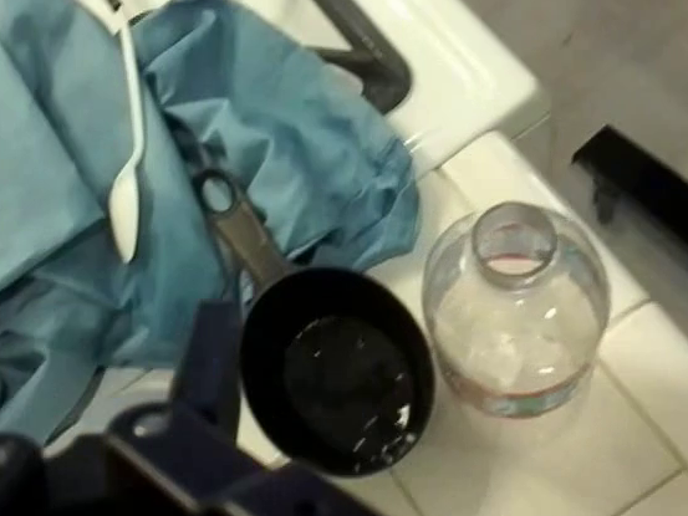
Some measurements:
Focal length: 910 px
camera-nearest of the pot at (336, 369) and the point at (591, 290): the point at (591, 290)
